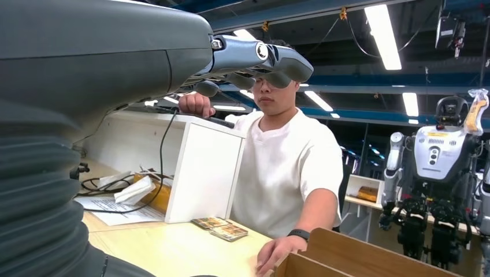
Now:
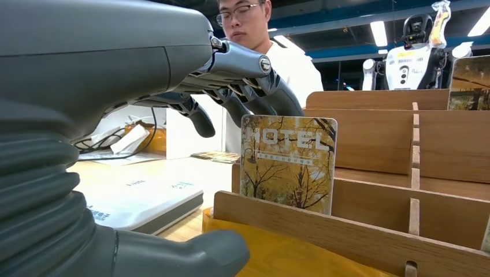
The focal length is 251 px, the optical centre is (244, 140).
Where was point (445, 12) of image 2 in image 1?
[483, 101]
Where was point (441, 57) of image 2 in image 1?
[476, 145]
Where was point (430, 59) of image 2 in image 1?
[465, 144]
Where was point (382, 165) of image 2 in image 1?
out of view
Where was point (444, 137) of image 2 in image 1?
out of view
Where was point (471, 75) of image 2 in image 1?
out of view
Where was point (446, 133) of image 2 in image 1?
out of view
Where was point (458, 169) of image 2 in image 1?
out of view
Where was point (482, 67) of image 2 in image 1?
out of view
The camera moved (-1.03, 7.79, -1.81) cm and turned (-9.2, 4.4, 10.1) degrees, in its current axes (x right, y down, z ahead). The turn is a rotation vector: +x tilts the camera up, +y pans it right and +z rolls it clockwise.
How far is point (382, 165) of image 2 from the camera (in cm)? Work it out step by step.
Same point in image 1: out of view, so can't triangulate
Depth by eye ≈ 19.4 cm
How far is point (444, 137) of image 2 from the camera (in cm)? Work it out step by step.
Same point in image 1: out of view, so can't triangulate
Depth by eye ≈ 17.3 cm
